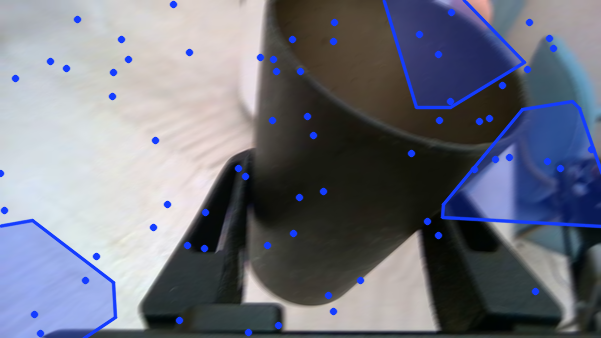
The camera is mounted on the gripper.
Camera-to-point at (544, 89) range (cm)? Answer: 81.1 cm.
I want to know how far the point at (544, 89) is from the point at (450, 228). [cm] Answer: 95.9 cm.
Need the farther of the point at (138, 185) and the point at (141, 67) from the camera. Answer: The point at (141, 67).
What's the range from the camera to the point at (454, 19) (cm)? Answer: 11.6 cm.
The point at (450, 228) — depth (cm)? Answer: 10.9 cm.
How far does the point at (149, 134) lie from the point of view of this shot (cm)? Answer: 33.3 cm.
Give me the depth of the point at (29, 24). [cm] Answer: 46.0 cm.
